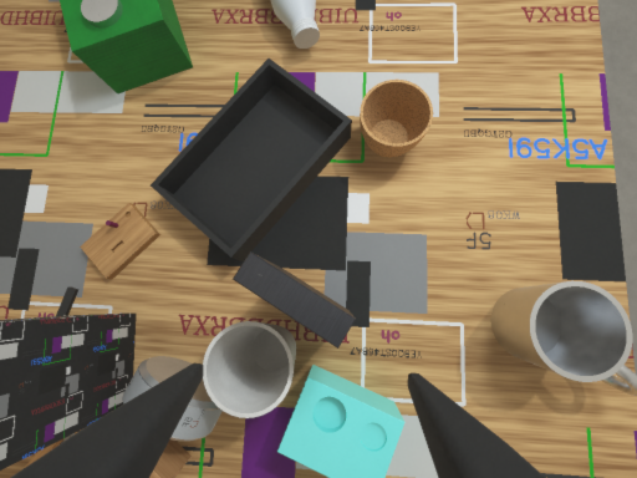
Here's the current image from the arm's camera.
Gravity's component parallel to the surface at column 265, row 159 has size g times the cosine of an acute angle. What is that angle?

90°

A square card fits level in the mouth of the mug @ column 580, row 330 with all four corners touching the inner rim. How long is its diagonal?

68 millimetres

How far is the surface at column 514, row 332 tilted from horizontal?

88°

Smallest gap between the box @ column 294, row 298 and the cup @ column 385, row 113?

150 millimetres

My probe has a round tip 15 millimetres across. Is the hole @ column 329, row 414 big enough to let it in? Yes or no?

yes

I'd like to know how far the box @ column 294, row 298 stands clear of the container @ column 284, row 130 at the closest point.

44 millimetres

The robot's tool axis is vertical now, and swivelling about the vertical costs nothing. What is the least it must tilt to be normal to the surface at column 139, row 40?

90°

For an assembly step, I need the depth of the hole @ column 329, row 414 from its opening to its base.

10 millimetres

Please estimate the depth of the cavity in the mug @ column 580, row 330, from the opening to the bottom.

76 millimetres

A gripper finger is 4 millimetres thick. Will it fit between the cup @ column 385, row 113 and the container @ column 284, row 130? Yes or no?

yes

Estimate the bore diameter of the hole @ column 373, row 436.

22 millimetres

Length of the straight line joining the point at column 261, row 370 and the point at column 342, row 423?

97 millimetres

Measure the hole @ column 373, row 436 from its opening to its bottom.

4 millimetres

